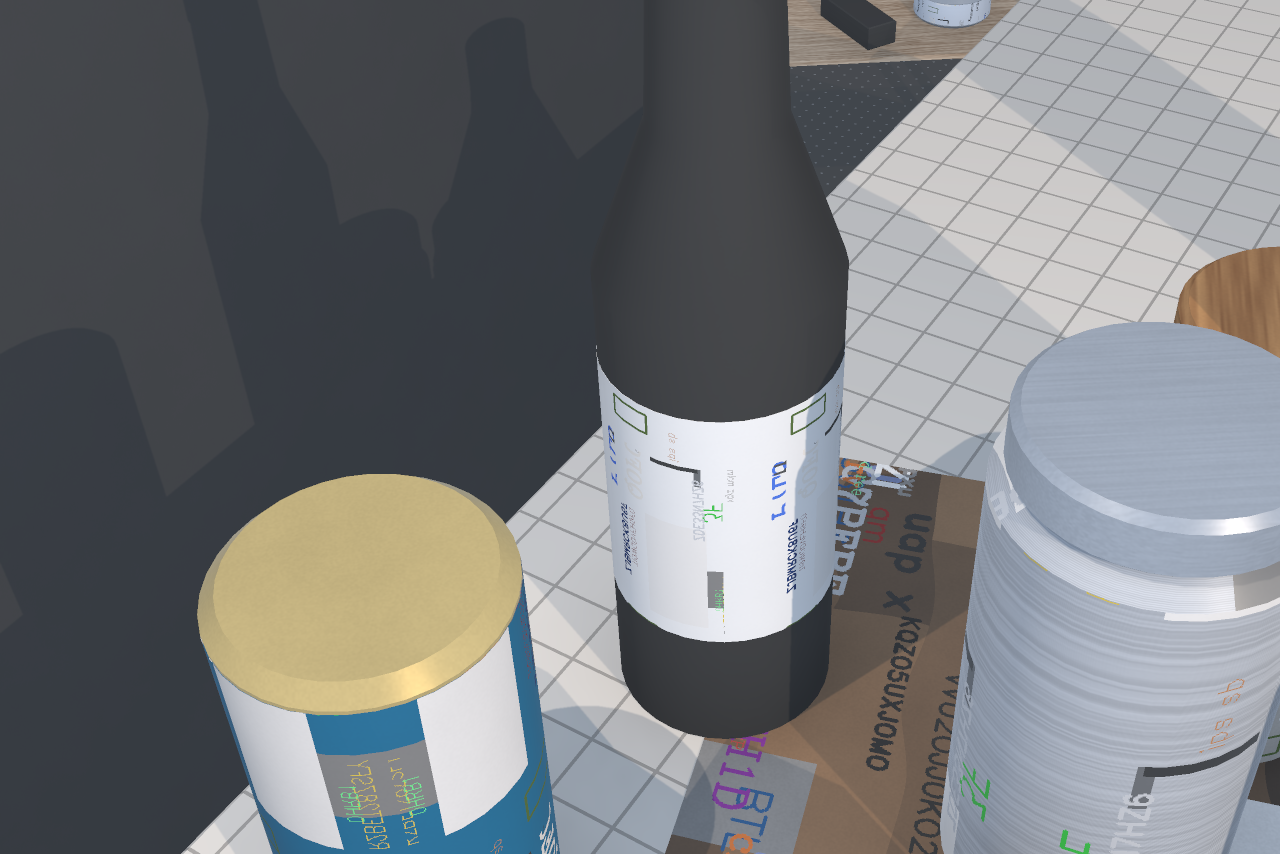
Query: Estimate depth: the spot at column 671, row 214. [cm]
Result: approx. 34.3 cm
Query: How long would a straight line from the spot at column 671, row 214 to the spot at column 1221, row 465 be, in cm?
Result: approx. 12.2 cm
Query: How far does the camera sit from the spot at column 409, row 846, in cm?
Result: approx. 33.3 cm
